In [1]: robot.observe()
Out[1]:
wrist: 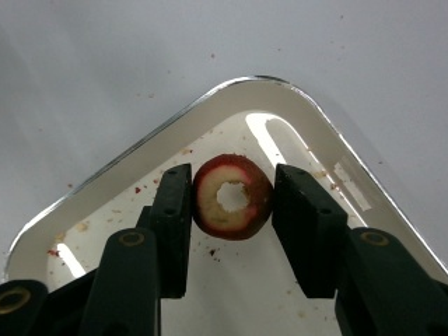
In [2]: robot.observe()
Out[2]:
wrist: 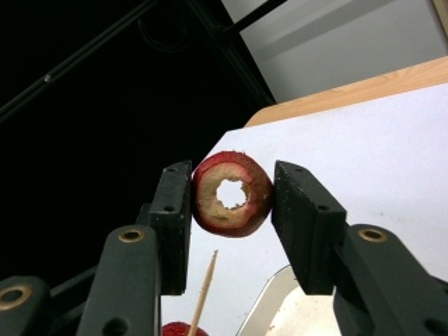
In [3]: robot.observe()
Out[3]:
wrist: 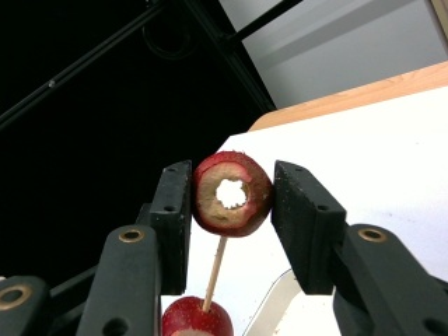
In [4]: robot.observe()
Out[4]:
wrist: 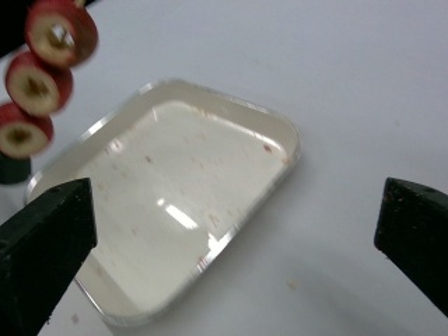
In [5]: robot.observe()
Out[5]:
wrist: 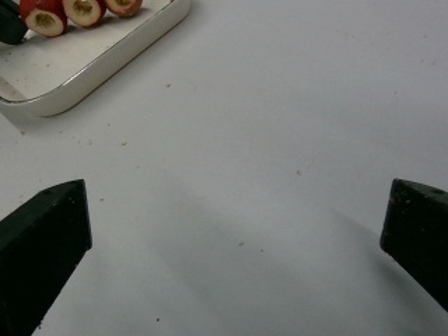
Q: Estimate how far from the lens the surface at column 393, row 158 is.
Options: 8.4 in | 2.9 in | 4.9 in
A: 4.9 in
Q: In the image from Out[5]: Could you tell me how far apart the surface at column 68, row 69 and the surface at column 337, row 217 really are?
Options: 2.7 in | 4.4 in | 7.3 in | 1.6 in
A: 7.3 in
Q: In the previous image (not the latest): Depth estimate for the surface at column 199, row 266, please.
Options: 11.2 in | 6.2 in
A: 6.2 in
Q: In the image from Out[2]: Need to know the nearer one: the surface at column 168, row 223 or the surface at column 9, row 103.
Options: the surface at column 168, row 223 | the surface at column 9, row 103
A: the surface at column 168, row 223
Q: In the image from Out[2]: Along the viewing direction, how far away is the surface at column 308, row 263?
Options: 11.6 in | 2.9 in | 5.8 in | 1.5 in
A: 2.9 in
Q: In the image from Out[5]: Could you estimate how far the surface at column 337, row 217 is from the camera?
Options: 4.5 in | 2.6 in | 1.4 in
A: 4.5 in
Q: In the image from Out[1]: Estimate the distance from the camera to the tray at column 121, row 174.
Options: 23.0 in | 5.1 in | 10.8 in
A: 5.1 in
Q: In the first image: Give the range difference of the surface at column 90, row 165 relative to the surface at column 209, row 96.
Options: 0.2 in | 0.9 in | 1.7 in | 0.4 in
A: 0.9 in
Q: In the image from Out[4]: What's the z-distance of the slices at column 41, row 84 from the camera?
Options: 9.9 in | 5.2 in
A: 5.2 in
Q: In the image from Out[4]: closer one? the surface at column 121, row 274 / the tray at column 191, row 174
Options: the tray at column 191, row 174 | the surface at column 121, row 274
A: the surface at column 121, row 274
